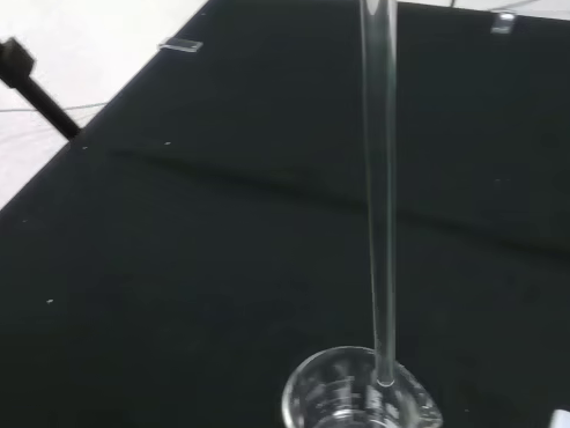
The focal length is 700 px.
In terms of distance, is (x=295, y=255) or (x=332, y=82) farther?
(x=332, y=82)

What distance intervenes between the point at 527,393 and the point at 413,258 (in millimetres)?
133

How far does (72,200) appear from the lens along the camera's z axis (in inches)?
24.68

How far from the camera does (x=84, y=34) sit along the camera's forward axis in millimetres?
2488

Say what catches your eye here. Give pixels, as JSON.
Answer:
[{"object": "beaker", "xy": [360, 425]}, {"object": "rod", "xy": [380, 184]}]

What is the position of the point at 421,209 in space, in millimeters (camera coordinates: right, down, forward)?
(112, -3, 582)

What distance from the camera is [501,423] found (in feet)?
1.449

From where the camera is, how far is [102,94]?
2210mm

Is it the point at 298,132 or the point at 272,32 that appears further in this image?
the point at 272,32

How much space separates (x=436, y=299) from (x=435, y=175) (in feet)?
0.447

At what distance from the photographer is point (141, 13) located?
8.451 ft

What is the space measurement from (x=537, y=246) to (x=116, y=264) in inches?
12.93

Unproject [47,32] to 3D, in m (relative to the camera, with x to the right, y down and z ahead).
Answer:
(-0.839, -0.642, 2.510)

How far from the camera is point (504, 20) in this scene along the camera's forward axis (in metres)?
0.781

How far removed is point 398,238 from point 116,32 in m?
2.141

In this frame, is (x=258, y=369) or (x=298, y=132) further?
(x=298, y=132)

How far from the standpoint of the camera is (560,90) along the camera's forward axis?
682mm

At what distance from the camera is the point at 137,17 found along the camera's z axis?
100.37 inches
